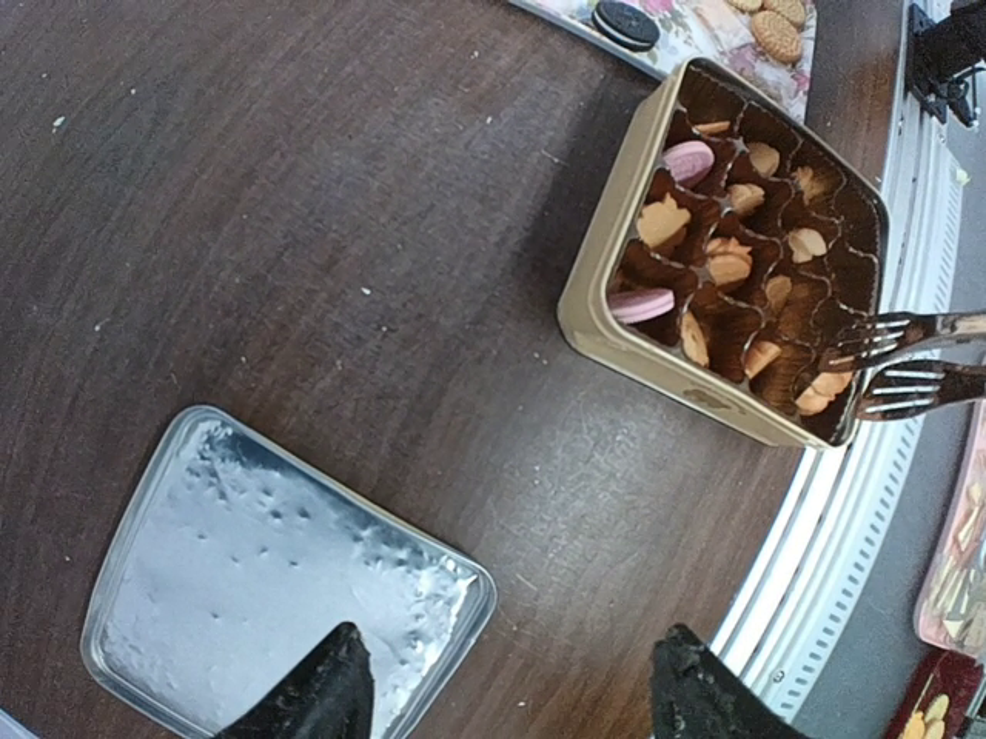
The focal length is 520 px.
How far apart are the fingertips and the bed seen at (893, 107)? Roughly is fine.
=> no bed in this image
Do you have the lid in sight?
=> yes
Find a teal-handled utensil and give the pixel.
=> not in the image
